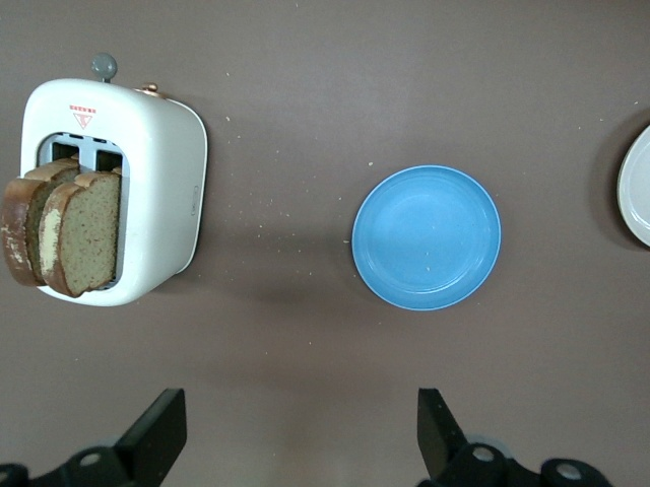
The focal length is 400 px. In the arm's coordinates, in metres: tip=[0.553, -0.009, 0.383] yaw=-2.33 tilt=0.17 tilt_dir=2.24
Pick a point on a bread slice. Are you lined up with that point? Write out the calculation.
Bread slice: at (25, 193)
Spot straight below the gripper: (327, 222)
Gap right in the image: about -0.238 m
Gap up in the image: about 0.069 m
Image right, in the arm's axes = (cos(yaw), sin(yaw)) = (cos(-2.33), sin(-2.33)) = (-0.688, -0.725)
Image up, in the arm's axes = (-sin(yaw), cos(yaw)) = (0.725, -0.688)
Move = gap right * image right + gap up * image up = -0.238 * (-0.688, -0.725) + 0.069 * (0.725, -0.688) = (0.214, 0.125) m
Target = tip + move = (0.553, -0.009) + (0.214, 0.125) = (0.767, 0.116) m
Length of the move = sqrt(0.214^2 + 0.125^2) = 0.248 m
Lined up (within 0.02 m)? 0.248 >= 0.02, so no
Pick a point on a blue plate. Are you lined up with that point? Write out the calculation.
Blue plate: at (428, 227)
Spot straight below the gripper: (327, 222)
Gap right in the image: about 0.138 m
Gap up in the image: about -0.009 m
Image right, in the arm's axes = (cos(yaw), sin(yaw)) = (cos(-2.33), sin(-2.33)) = (-0.688, -0.725)
Image up, in the arm's axes = (-sin(yaw), cos(yaw)) = (0.725, -0.688)
Move = gap right * image right + gap up * image up = 0.138 * (-0.688, -0.725) + (-0.009) * (0.725, -0.688) = (-0.101, -0.094) m
Target = tip + move = (0.553, -0.009) + (-0.101, -0.094) = (0.452, -0.103) m
Length of the move = sqrt((-0.101)^2 + (-0.094)^2) = 0.138 m
Lined up (within 0.02 m)? 0.138 >= 0.02, so no
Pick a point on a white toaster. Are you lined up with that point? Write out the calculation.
White toaster: at (138, 131)
Spot straight below the gripper: (327, 222)
Gap right in the image: about -0.170 m
Gap up in the image: about 0.118 m
Image right, in the arm's axes = (cos(yaw), sin(yaw)) = (cos(-2.33), sin(-2.33)) = (-0.688, -0.725)
Image up, in the arm's axes = (-sin(yaw), cos(yaw)) = (0.725, -0.688)
Move = gap right * image right + gap up * image up = -0.170 * (-0.688, -0.725) + 0.118 * (0.725, -0.688) = (0.203, 0.042) m
Target = tip + move = (0.553, -0.009) + (0.203, 0.042) = (0.756, 0.033) m
Length of the move = sqrt(0.203^2 + 0.042^2) = 0.207 m
Lined up (within 0.02 m)? 0.207 >= 0.02, so no
